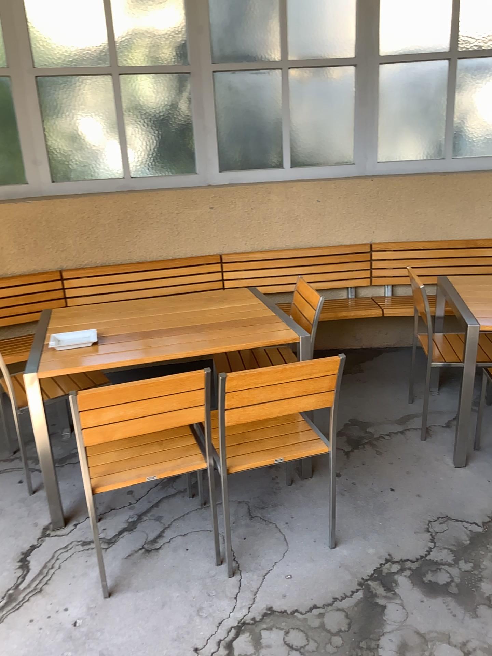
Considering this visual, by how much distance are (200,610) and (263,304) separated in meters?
1.75

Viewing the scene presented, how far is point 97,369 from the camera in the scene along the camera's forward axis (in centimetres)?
213

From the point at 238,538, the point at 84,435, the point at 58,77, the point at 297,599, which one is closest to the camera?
the point at 84,435

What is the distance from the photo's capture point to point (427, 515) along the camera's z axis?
2.33 metres

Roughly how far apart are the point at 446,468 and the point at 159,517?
4.54 feet

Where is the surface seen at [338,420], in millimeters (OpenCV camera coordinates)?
(542, 577, 3168)

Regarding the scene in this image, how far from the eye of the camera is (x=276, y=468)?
2695mm

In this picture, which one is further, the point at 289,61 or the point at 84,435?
the point at 289,61

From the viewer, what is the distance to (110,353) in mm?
2305

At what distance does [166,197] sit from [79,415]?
2.31 meters

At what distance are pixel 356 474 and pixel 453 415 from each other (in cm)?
82

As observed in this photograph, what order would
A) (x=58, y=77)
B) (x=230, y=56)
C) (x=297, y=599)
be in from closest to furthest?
(x=297, y=599) < (x=58, y=77) < (x=230, y=56)

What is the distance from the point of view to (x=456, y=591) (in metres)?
1.95

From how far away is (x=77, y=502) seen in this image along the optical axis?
2393mm

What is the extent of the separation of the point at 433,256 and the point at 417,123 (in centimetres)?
94

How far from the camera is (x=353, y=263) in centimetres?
396

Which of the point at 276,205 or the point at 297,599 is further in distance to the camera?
the point at 276,205

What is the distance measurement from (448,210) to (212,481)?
2.67 m

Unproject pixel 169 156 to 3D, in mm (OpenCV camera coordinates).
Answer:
(-529, -1149, 3814)

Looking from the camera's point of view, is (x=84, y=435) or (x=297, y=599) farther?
(x=297, y=599)

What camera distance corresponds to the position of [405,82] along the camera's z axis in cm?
378

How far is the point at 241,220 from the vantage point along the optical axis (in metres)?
3.88

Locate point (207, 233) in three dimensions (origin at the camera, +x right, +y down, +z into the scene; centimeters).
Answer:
(-26, -62, 386)
